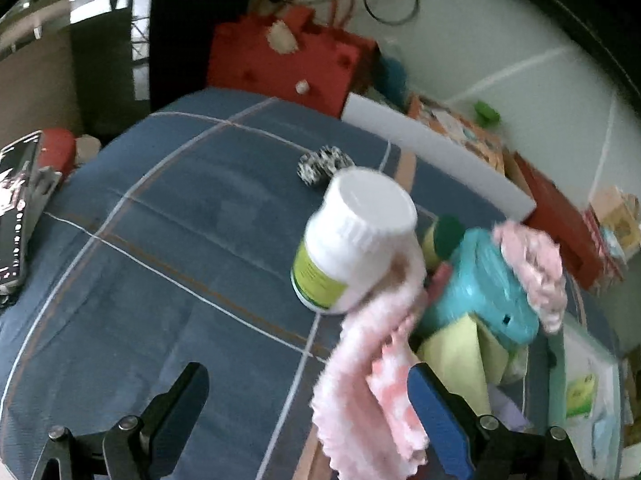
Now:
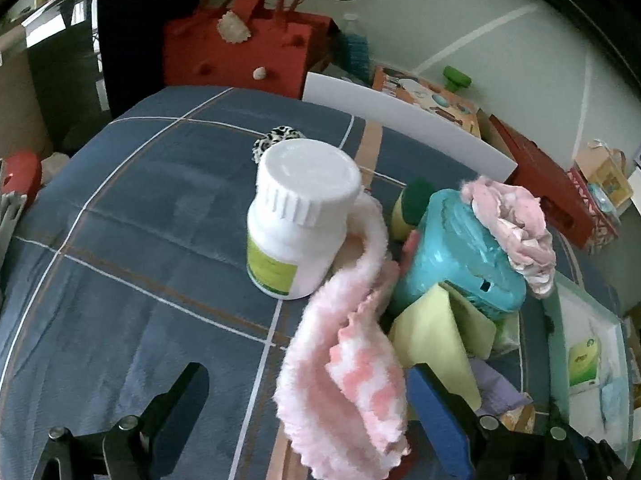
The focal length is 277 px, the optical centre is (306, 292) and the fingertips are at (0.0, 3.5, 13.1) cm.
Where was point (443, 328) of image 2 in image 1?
[469, 354]
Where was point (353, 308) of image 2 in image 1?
[394, 328]
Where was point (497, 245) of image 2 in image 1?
[519, 285]
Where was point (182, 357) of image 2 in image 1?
[220, 358]
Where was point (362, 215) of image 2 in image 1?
[404, 244]
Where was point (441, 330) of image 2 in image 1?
[467, 355]
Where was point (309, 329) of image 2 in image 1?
[353, 344]
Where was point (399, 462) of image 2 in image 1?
[416, 471]
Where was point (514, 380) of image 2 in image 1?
[519, 406]
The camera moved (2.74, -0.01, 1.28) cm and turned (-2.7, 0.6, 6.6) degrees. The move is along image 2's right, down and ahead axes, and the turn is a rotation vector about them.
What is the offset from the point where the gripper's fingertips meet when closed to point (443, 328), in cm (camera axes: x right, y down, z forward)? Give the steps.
Match in image 1: (469, 354)
Lens distortion: too large to triangulate
Depth by eye ≈ 13.2 cm
Right of the camera ≈ 7.3 cm
Down from the camera ≈ 1.9 cm
From the fingertips = (right, down, depth) − fingertips = (7.3, 1.9, 13.2) − (0.0, 3.5, 13.1) = (7.3, -1.6, 0.1) cm
Between the fingers? no
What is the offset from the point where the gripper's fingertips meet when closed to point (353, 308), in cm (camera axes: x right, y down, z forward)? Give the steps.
Match in image 1: (394, 328)
Lens distortion: too large to triangulate
Depth by eye ≈ 15.3 cm
Right of the camera = (x − centre x) × depth ÷ focal length = (353 − 306) × 15.3 ÷ 277 = 2.6 cm
Down from the camera = (y − centre y) × depth ÷ focal length = (308 − 292) × 15.3 ÷ 277 = 0.9 cm
From the fingertips = (right, down, depth) − fingertips = (2.6, 0.9, 15.3) − (0.0, 3.5, 13.1) = (2.6, -2.6, 2.2) cm
Between the fingers? no
